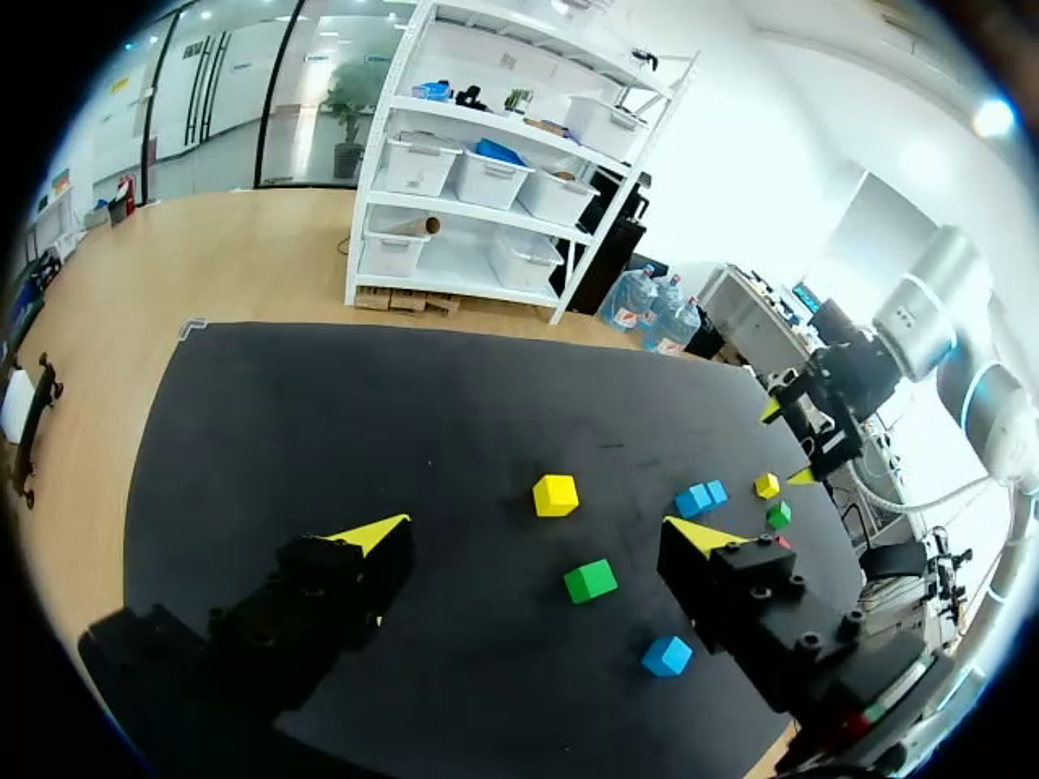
Out of the yellow cube @ [557, 490] and the green cube @ [593, 580], which is closer in? Answer: green cube
Ignore everything else; how wide is the yellow cube @ [557, 490], in cm? No need to be exact. Answer: 4
